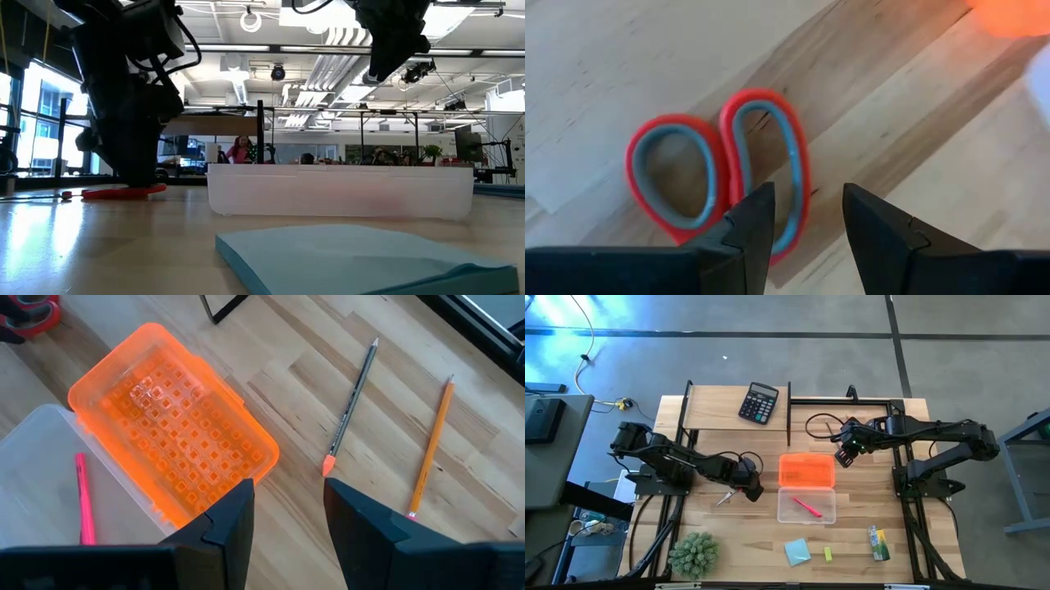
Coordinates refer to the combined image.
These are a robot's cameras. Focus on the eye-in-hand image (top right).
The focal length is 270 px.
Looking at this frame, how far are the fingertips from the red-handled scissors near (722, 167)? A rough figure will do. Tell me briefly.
The gap between the jaw tips and the red-handled scissors near (722, 167) is about 0.04 m.
